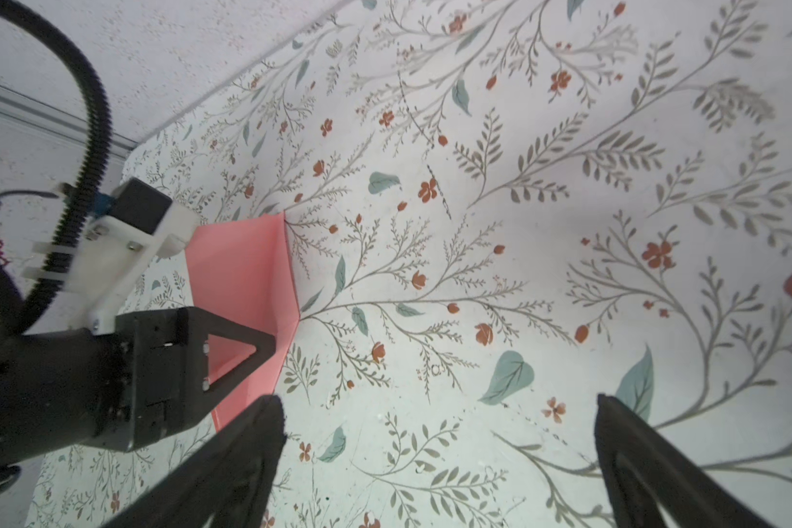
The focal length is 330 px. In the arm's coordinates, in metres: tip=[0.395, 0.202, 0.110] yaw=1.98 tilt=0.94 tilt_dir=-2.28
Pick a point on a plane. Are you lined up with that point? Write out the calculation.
Plane: pixel (244, 270)
Where the gripper would land if lowered straight down: (528, 387)
Error right in the picture ≈ -0.225 m
Error up in the picture ≈ 0.080 m
Picture right, in the arm's axes = (cos(yaw), sin(yaw)) = (cos(1.98), sin(1.98)) = (-0.398, 0.917)
Picture up, in the arm's axes = (-sin(yaw), cos(yaw)) = (-0.917, -0.398)
Move = error right × picture right + error up × picture up = -0.225 × (-0.398, 0.917) + 0.080 × (-0.917, -0.398) = (0.016, -0.238) m
Target = tip + move = (0.395, 0.202) + (0.016, -0.238) = (0.411, -0.036) m
Distance to move = √(0.016² + (-0.238)²) = 0.239 m
Lined up (within 0.02 m)? 0.239 ≥ 0.02, so no
